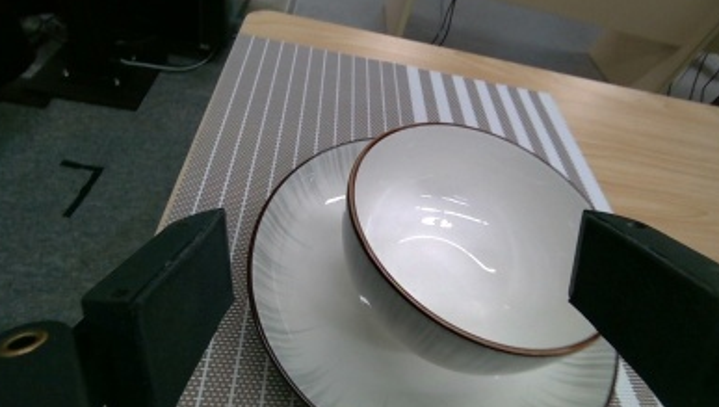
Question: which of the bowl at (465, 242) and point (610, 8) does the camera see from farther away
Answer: Point (610, 8) is the more distant one.

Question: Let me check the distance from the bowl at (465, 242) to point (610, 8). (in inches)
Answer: It comes to 66.1 in.

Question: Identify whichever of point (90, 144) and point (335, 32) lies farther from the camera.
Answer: Point (90, 144) lies farther out.

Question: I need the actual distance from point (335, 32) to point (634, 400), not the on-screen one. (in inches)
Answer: My estimate is 14.3 in.

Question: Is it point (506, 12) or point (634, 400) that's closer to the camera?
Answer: Point (634, 400) is closest.

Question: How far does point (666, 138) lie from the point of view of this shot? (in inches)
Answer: I'd say 15.5 in.

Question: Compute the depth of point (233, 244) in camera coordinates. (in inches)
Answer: 8.5 in or so.

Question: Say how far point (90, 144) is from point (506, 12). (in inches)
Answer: roughly 85.1 in

